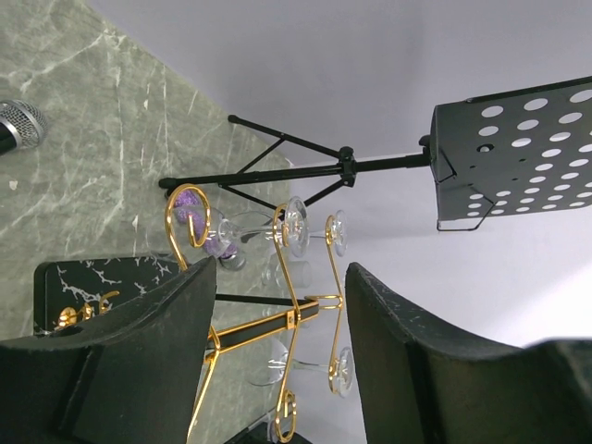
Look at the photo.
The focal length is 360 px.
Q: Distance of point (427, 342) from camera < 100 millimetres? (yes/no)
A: Yes.
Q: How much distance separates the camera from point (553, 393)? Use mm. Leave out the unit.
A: 35
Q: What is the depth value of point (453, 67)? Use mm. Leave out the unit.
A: 652
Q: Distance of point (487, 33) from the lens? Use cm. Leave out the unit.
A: 56.5
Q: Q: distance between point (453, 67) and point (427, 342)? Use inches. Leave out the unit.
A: 27.9
